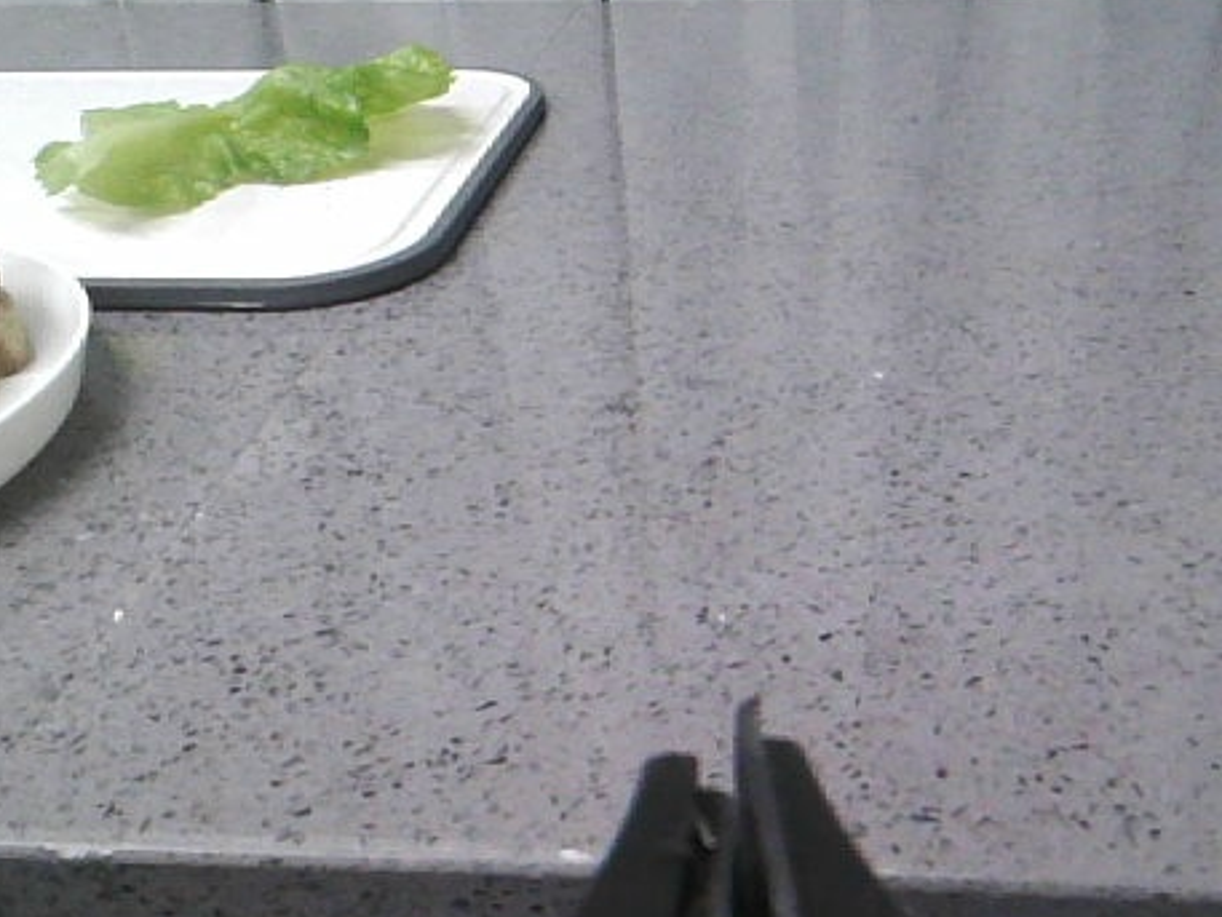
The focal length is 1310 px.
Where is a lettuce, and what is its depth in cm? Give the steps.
Position in the image: (161, 159)
Edges: (41, 182), (445, 89)
Span in the image = sqrt((445 - 41)^2 + (182 - 89)^2) = 415 px
True span ≈ 14.3 cm
Depth = focal length * true span / span in the image = 1310 * 14.3 / 415 = 45.1 cm
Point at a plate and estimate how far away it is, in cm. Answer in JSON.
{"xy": [6, 429], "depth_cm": 27.5}
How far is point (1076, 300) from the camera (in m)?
0.368
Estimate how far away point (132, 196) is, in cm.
41.8
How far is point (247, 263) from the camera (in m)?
0.391
